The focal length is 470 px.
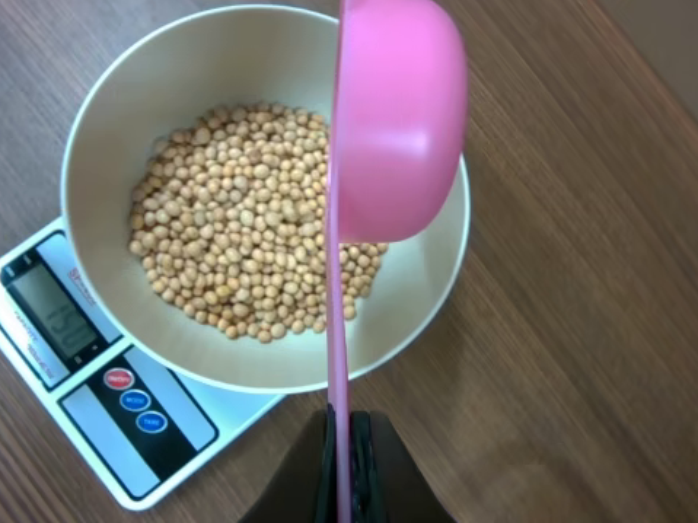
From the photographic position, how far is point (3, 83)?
278 millimetres

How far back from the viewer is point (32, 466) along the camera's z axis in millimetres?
248

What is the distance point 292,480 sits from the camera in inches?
2.55

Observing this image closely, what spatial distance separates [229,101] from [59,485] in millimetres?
223

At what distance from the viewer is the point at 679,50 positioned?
1.264 feet

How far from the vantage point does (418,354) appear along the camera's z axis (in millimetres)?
299

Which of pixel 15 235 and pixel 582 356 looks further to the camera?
pixel 582 356

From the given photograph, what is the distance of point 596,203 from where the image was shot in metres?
0.34

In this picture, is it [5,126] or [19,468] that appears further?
[5,126]

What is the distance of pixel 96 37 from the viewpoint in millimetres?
294

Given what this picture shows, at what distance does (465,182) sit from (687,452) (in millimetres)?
273

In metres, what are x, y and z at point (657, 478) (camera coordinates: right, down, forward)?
(0.210, 0.147, 0.317)

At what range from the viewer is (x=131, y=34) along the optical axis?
299mm

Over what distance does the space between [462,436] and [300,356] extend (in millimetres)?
135

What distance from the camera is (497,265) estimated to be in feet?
1.05

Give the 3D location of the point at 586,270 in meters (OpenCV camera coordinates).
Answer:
(0.169, 0.006, 0.334)

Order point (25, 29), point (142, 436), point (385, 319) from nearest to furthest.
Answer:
point (385, 319) < point (142, 436) < point (25, 29)

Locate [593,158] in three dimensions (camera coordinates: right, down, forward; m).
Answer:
(0.184, -0.078, 0.352)

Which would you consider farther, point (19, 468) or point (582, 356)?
point (582, 356)

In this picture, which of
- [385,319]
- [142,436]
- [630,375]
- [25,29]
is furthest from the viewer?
[630,375]

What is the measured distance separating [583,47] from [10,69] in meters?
0.40

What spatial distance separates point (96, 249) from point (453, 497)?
244 mm

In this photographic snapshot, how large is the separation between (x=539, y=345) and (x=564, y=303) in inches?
1.41
